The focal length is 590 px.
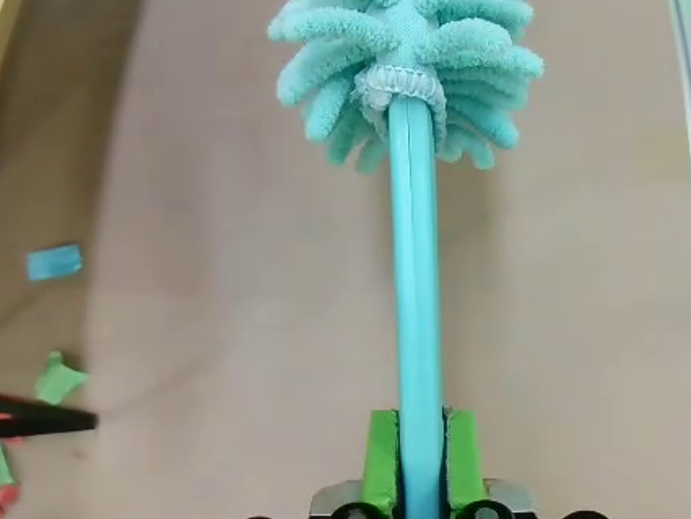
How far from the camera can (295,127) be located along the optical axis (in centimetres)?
39.0

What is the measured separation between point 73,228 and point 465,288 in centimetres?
28.1

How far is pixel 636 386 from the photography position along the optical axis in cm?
32.5

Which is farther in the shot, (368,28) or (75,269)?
(75,269)

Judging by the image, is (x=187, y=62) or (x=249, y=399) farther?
(x=187, y=62)

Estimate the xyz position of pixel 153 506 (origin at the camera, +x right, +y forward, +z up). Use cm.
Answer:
(-13.1, 35.6, -16.2)

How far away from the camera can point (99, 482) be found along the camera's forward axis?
364mm

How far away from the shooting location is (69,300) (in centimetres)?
39.3

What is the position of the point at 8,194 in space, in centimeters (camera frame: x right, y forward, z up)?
(-27.3, 42.2, 5.3)

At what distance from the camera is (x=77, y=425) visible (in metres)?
0.36

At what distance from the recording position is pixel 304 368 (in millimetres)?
358

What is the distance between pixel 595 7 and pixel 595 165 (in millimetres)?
128

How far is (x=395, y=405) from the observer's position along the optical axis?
1.133 ft

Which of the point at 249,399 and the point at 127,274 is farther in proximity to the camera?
the point at 127,274

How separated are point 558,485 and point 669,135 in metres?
0.24

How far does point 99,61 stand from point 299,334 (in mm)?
276

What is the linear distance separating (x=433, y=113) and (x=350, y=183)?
25.4 centimetres

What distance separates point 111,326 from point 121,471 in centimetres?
9.8

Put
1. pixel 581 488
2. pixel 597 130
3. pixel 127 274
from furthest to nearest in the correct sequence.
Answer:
pixel 127 274
pixel 597 130
pixel 581 488

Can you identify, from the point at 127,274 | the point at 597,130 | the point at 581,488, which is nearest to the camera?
the point at 581,488

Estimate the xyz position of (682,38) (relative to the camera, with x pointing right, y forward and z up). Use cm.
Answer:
(34.1, 51.0, 23.4)

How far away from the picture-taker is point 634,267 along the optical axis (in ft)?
1.11

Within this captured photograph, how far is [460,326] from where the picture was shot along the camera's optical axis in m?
0.35
